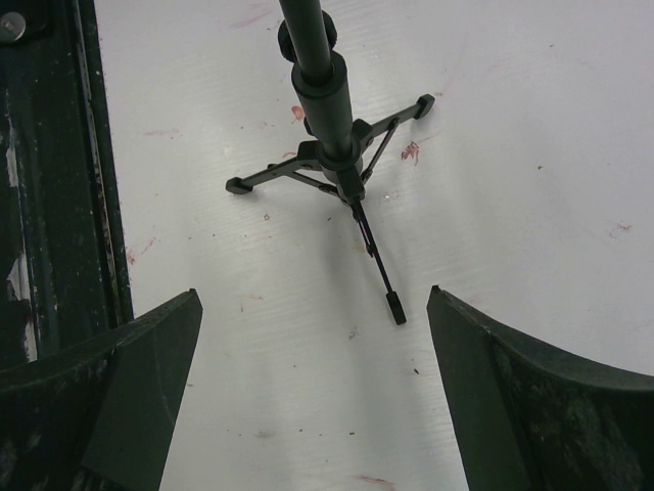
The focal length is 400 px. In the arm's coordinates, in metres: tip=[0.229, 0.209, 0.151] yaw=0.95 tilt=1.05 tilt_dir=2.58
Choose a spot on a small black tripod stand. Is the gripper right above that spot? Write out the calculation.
Small black tripod stand: pixel (308, 31)
Spot straight below the gripper: (343, 309)
Offset right in the image ≈ 0.007 m (measured parallel to the ground, though from here the point appears left of the landing spot)
Offset up in the image ≈ 0.071 m
Image right, in the arm's axes = (cos(yaw), sin(yaw)) = (cos(0.95), sin(0.95)) = (0.582, 0.813)
Image up, in the arm's axes = (-sin(yaw), cos(yaw)) = (-0.813, 0.582)
Move = offset right · image right + offset up · image up = 0.007 · (0.582, 0.813) + 0.071 · (-0.813, 0.582) = (-0.054, 0.047) m
Target = tip + move = (0.229, 0.209) + (-0.054, 0.047) = (0.175, 0.256) m
Length of the move = √((-0.054)² + 0.047²) = 0.072 m
Lined up (within 0.02 m)? 0.072 ≥ 0.02, so no
